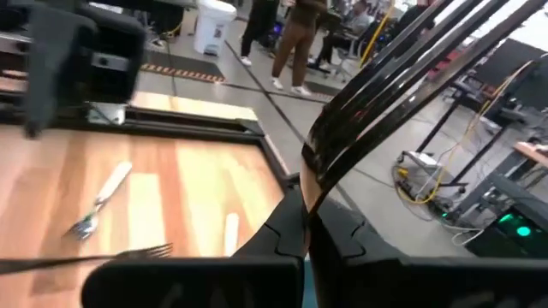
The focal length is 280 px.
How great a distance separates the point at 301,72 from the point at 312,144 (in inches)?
145.65

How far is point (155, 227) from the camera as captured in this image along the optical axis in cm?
38.6

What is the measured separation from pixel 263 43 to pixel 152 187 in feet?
14.431

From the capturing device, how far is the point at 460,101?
9.060ft

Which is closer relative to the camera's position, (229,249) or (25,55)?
(25,55)

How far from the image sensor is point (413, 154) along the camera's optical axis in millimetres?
3048

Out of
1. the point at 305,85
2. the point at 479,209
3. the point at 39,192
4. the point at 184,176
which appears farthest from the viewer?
the point at 305,85

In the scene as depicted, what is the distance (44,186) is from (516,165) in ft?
9.698

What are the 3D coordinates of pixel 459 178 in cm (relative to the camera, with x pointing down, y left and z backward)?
(24.5, -188.5, -288.6)

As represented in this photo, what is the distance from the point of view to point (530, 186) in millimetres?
2272

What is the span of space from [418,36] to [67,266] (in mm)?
391

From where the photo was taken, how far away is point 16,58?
0.163 metres

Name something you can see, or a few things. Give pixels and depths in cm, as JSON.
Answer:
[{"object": "black fork", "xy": [375, 85], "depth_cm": 8.1}, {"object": "tines", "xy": [310, 185], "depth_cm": 8.8}]

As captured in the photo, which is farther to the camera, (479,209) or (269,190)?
(479,209)

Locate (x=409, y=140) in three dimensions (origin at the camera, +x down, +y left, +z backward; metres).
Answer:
(-0.192, -1.773, -3.761)

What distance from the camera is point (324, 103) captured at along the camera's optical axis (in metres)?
3.675

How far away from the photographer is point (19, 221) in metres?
0.325

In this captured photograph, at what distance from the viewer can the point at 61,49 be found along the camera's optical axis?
165 mm
